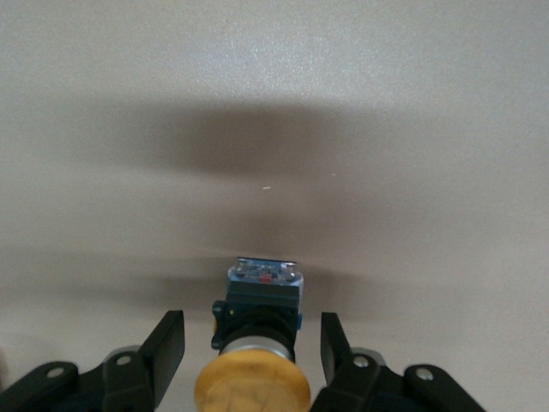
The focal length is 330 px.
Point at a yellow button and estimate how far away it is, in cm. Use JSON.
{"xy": [250, 390], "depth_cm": 10.2}
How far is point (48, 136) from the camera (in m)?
0.16
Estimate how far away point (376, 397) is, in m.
0.10
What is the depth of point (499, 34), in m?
0.14
